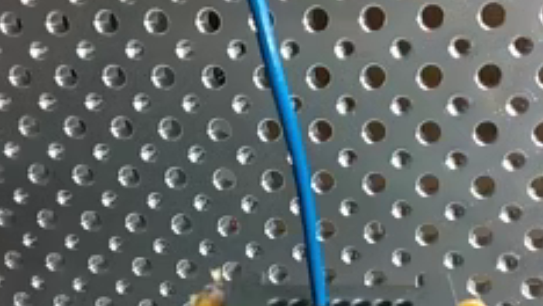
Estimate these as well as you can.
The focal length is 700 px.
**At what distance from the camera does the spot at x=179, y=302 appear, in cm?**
29.9 cm

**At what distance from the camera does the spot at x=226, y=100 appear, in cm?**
26.8 cm

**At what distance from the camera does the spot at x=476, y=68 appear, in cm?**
23.9 cm

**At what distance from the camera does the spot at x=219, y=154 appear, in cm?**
27.5 cm

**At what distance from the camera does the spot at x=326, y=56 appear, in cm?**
25.3 cm

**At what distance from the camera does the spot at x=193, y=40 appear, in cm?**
26.5 cm

